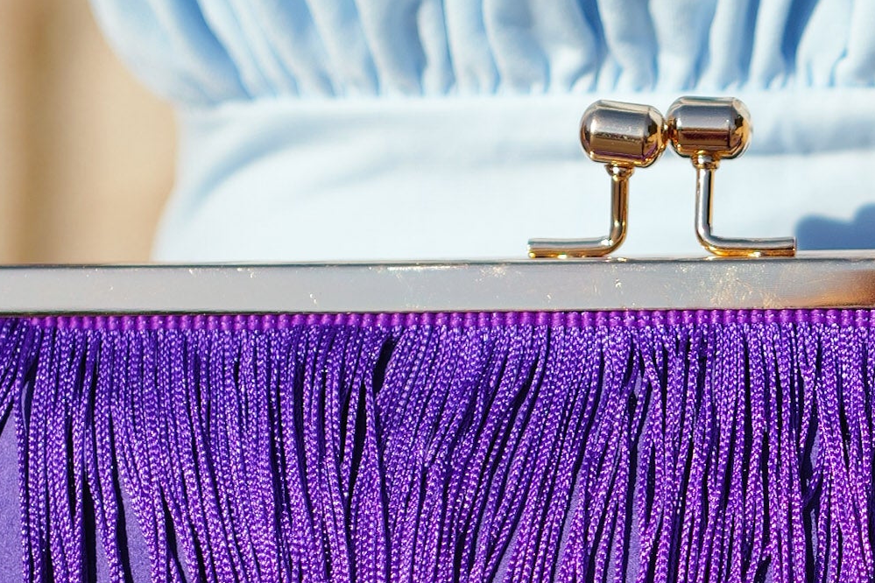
Measured from the camera, the silver metal clutch frame @ column 651, row 277 is 0.46 meters away.
Of the spot at pixel column 729, row 573 and the spot at pixel column 360, row 165, nearest the camera position is the spot at pixel column 729, row 573.
Along the camera's viewing axis, the gold clasp hardware @ column 645, row 146 is 0.47 meters out.
